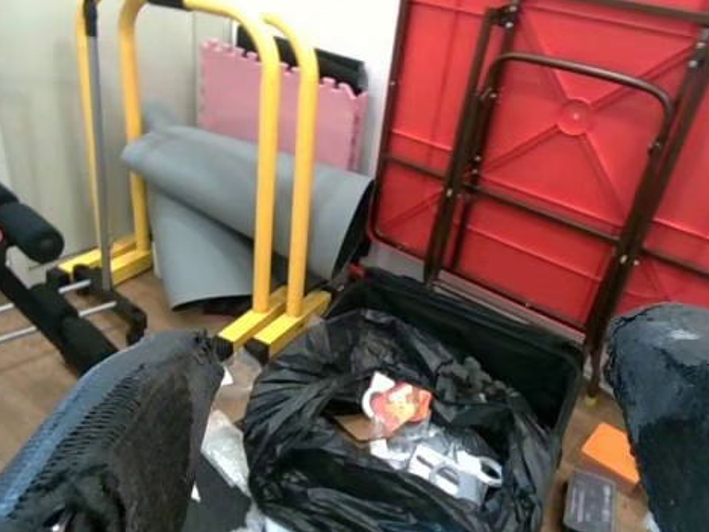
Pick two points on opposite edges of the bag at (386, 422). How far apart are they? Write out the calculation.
Real size ~ 50.4 cm
Edges: (261, 377), (550, 481)
Size in the image = sqrt((550 - 261)**2 + (481 - 377)**2) = 307 px
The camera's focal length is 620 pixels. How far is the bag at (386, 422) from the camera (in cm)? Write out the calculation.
Distance = focal length * real size / size in the image = 620 * 50.4 / 307 = 101.8 cm
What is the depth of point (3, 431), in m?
1.222
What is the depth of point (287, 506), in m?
1.035
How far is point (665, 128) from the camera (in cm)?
109.6
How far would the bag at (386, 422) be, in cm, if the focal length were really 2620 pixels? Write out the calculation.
Distance = focal length * real size / size in the image = 2620 * 50.4 / 307 = 430.1 cm
